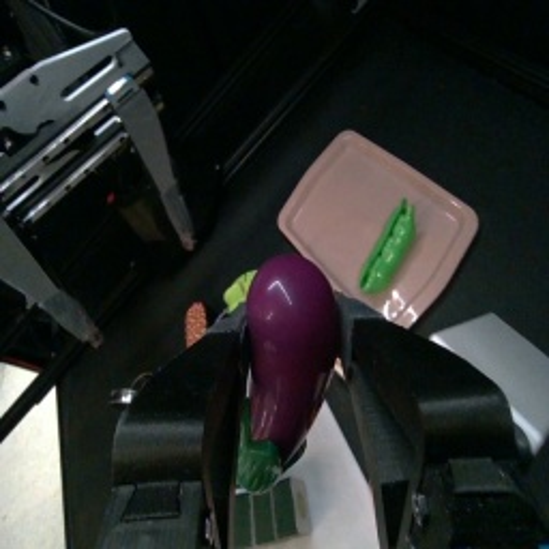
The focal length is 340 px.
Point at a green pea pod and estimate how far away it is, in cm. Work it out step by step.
Pixel: (389, 249)
Opposite edges: (379, 242), (403, 255)
Apparent size = sqrt((403 - 379)^2 + (255 - 242)^2) = 27 px
Actual size: about 2.8 cm
Depth = focal length * actual size / apparent size = 340 * 2.8 / 27 = 35.3 cm
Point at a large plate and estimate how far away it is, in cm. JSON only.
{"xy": [444, 241], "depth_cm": 36.1}
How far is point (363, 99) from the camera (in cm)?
50.3
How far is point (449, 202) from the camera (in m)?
0.368
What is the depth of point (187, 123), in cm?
65.8
